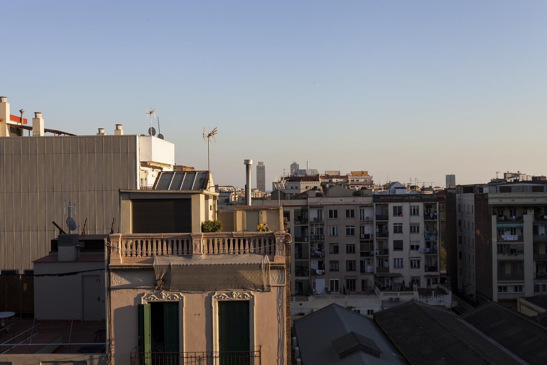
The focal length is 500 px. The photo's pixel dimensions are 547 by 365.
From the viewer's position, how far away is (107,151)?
39781mm

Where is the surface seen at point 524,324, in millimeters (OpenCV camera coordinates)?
(14769, 8335, 29484)

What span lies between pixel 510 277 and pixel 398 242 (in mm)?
11355

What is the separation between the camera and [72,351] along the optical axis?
558 inches

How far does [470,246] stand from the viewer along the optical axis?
56375 mm

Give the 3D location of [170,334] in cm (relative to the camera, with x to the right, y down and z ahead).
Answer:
(-271, 399, 1312)

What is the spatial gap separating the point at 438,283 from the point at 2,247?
138 feet

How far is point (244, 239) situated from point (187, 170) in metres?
11.1

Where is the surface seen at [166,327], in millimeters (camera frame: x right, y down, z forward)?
(-2808, 3811, 13125)

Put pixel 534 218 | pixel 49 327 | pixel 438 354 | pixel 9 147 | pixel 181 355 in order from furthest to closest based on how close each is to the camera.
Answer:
1. pixel 534 218
2. pixel 9 147
3. pixel 438 354
4. pixel 49 327
5. pixel 181 355

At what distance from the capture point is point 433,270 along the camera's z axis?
178 feet

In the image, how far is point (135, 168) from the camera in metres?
39.7

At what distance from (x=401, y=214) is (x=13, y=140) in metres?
38.3

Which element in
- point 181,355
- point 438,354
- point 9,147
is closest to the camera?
point 181,355

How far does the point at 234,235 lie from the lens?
13641 mm

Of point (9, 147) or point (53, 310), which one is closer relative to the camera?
point (53, 310)

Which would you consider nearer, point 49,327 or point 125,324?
point 125,324

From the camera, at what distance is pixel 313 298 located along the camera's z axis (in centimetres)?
5038

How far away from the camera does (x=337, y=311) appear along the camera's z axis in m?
33.4

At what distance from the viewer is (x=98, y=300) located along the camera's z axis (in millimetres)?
17281

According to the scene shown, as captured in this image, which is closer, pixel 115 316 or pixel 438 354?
pixel 115 316

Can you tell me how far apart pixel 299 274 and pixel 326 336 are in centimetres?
2533

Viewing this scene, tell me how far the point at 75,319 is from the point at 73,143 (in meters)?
25.4
